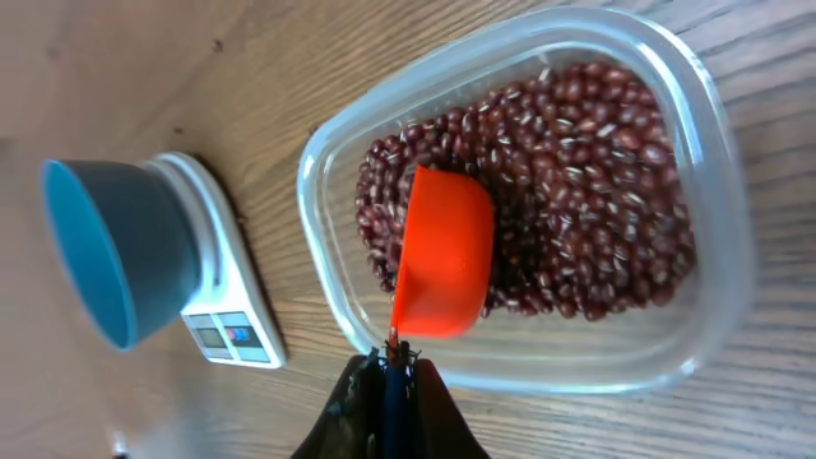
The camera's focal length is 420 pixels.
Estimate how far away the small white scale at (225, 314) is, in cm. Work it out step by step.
Actual span ≈ 21.6 cm
Edge pixels: (165, 153), (246, 365)
Span in pixels = √((246 - 165)² + (365 - 153)²) = 227 px
Depth = focal length · actual span / span in pixels = 420 · 21.6 / 227 = 40.0 cm
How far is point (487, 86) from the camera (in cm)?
14.8
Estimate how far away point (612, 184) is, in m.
0.137
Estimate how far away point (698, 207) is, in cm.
10.0
